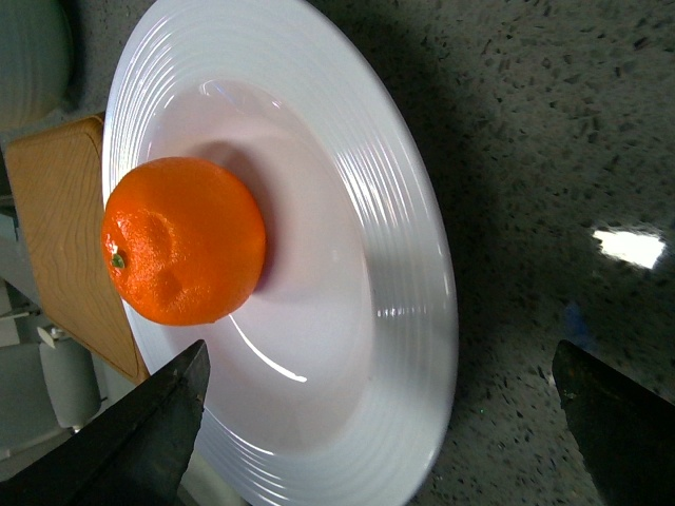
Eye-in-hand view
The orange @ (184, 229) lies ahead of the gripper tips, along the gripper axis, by 6.2 centimetres.
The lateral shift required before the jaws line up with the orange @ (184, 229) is 6.4 centimetres to the left.
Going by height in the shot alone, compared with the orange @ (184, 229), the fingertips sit lower.
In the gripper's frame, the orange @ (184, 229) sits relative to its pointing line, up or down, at 0.2 centimetres up.
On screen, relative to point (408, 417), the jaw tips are higher.
